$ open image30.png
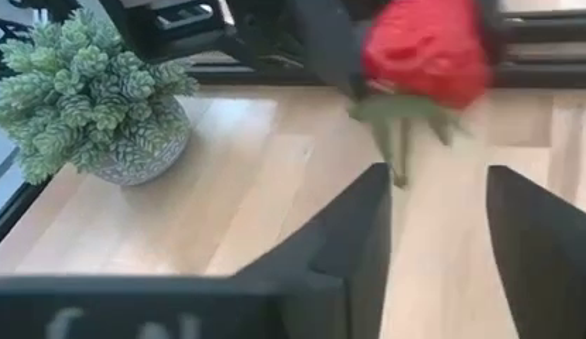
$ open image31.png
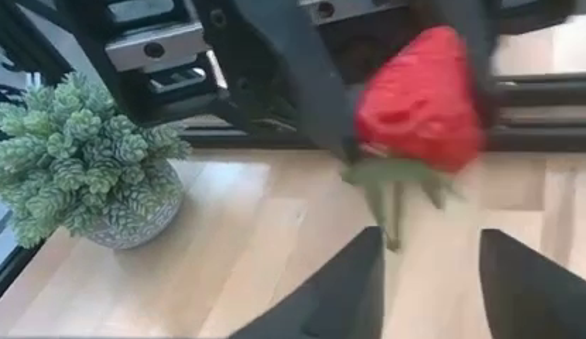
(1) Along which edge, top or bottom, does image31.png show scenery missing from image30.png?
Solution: Top
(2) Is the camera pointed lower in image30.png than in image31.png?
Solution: Yes
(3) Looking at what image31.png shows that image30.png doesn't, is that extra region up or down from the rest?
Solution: Up
